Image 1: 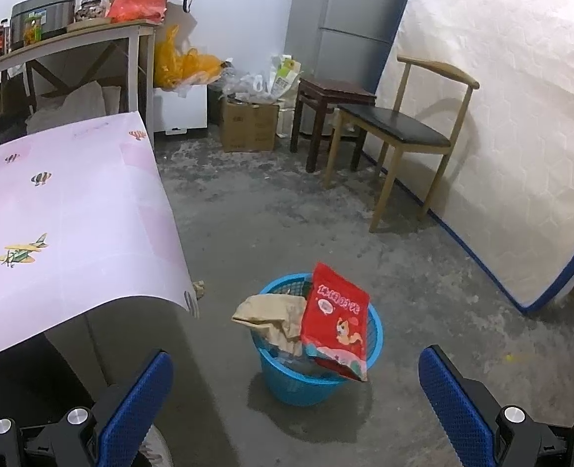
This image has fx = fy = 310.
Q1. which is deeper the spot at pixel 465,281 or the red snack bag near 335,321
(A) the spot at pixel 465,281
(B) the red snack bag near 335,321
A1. (A)

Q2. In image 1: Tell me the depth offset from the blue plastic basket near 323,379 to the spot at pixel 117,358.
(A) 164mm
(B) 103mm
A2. (A)

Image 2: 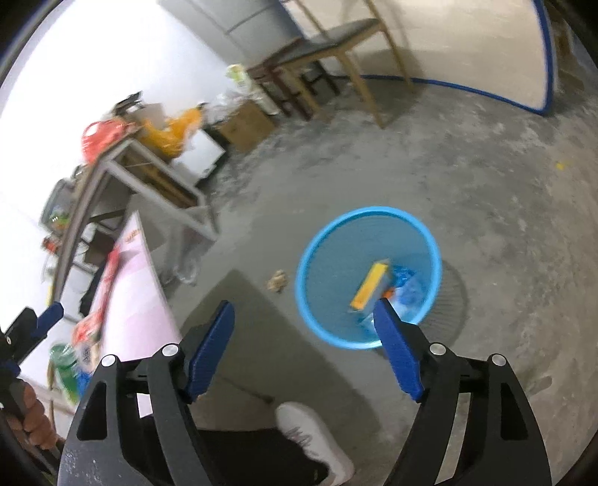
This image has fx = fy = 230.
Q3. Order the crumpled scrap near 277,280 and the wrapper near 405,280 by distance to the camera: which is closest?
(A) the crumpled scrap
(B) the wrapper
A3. (B)

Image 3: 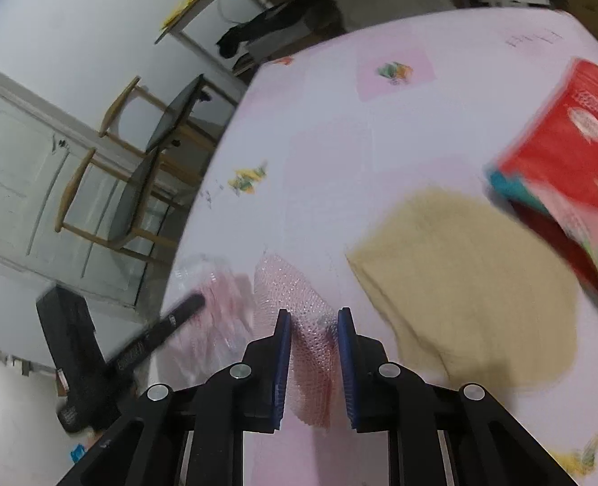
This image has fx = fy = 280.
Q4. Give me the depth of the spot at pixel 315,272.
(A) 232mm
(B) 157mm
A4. (A)

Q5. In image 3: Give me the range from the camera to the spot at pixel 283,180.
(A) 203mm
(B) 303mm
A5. (B)

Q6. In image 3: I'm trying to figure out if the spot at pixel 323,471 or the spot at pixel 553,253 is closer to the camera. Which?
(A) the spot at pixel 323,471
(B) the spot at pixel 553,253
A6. (B)

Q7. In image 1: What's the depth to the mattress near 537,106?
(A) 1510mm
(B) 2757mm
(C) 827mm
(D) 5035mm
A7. (C)

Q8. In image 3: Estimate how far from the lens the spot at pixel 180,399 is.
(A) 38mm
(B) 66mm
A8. (B)

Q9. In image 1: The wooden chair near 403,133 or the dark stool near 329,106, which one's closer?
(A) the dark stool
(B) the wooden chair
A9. (B)

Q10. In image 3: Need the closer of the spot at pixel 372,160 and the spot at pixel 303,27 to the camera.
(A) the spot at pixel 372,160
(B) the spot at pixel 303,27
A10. (A)

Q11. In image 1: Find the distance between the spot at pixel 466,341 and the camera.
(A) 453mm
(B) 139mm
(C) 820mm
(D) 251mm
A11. (C)

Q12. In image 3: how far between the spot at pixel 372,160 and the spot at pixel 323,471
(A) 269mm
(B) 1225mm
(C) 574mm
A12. (A)

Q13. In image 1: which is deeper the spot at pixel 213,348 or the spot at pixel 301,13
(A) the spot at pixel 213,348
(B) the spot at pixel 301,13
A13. (B)

